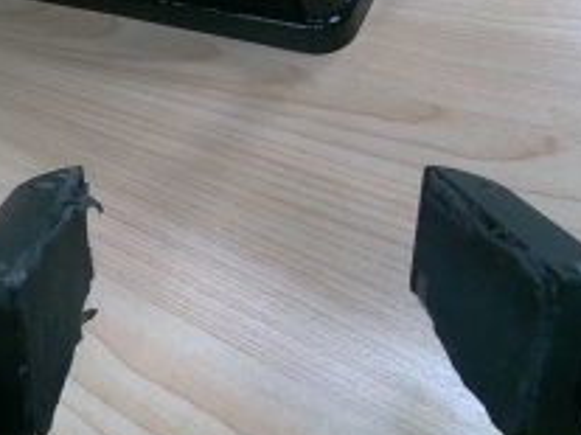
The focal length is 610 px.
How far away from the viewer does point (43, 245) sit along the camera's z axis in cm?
7.3

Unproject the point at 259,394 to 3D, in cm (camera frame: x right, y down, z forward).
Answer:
(-0.9, 4.7, 16.8)

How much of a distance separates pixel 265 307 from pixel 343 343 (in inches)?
0.96

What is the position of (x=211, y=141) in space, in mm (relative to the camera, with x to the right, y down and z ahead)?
(-27, -26, 208)

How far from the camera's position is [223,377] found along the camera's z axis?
6.74 inches

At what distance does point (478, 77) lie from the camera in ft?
0.663

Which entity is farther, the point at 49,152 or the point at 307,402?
the point at 49,152

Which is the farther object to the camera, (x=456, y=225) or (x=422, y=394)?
(x=422, y=394)

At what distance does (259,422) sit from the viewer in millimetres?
164

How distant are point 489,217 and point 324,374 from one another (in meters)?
0.093

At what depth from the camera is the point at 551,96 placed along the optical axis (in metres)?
0.195

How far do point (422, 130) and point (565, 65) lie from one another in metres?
0.048

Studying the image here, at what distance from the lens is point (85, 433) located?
0.556ft

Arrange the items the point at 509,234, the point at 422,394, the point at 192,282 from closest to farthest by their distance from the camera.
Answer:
the point at 509,234, the point at 422,394, the point at 192,282

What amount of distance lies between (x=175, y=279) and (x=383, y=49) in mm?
106

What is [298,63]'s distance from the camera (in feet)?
0.713

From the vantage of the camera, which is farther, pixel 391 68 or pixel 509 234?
pixel 391 68

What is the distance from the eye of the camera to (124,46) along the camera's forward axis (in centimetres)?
23.7

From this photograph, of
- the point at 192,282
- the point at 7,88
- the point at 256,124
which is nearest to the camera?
the point at 192,282

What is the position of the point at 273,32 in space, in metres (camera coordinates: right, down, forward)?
(-0.006, -0.067, 0.217)

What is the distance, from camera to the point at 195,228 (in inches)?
7.61

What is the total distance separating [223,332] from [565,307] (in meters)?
0.117
